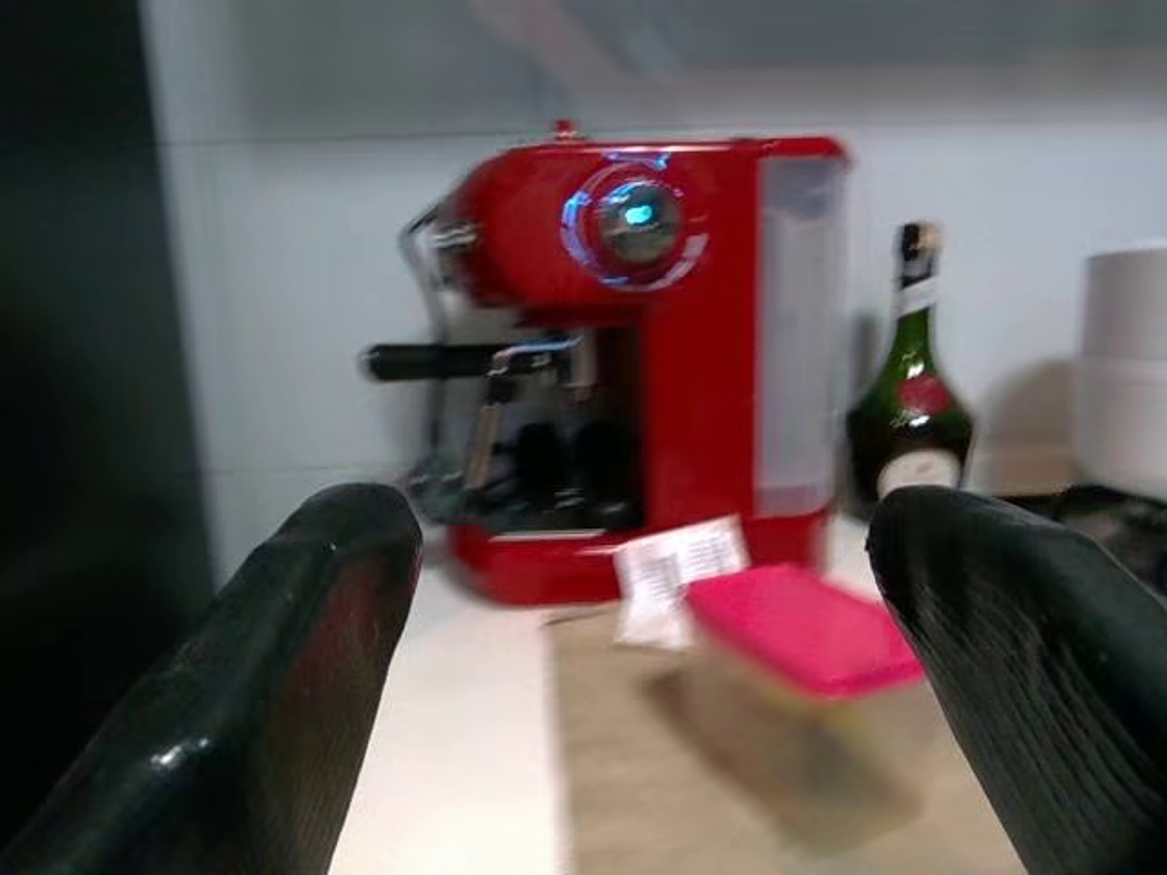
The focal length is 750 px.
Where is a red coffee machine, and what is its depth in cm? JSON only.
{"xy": [666, 277], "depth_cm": 43.1}
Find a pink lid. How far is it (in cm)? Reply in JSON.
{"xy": [832, 642], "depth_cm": 26.4}
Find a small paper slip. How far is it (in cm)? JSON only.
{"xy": [659, 564], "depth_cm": 45.5}
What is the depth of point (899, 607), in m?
0.096
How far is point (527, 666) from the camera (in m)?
0.390
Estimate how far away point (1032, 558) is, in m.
0.071
